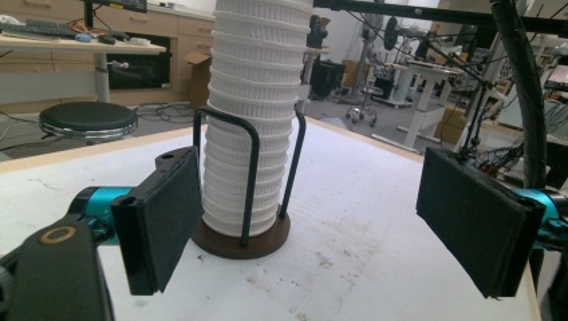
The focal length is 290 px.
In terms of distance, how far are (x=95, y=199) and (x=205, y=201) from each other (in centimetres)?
20.2

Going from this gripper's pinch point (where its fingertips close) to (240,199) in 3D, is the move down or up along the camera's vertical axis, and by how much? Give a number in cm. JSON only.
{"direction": "down", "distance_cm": 2.8}

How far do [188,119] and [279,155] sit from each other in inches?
95.05

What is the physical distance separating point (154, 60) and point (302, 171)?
258.4 centimetres

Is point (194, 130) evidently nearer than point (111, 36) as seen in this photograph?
Yes

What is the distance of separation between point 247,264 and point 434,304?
0.559 ft

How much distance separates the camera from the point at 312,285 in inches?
9.95

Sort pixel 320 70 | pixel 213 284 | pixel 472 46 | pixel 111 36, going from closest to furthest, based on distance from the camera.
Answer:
pixel 213 284
pixel 111 36
pixel 472 46
pixel 320 70

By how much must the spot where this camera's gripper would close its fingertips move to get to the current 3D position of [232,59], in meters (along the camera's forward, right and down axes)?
(0.101, -0.048, -0.082)

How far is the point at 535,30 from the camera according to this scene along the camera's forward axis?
35.44 inches

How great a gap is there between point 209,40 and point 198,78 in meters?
0.530

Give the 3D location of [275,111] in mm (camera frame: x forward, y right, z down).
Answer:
(233, -7, -39)

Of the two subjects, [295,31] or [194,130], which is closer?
[295,31]

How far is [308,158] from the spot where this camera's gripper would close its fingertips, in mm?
401

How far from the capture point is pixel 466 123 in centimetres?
171.9

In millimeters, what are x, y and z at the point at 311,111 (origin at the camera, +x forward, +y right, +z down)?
(3348, 312, -556)

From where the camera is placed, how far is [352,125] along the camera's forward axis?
126.15 inches

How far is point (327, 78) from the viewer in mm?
3787

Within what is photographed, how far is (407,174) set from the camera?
0.526 metres

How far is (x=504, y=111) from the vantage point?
176.69 inches

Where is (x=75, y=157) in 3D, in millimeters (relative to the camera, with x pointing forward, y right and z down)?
(380, -274, -4)

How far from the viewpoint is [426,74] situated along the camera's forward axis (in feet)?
5.018

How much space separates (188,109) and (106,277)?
107.92 inches

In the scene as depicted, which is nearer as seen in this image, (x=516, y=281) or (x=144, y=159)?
(x=516, y=281)

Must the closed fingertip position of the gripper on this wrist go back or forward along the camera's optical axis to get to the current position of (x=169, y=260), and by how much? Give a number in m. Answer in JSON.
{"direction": "back", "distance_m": 0.039}

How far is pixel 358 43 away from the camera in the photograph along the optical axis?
459.0cm

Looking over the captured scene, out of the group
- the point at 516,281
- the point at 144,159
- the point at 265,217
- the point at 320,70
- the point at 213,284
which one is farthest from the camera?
the point at 320,70
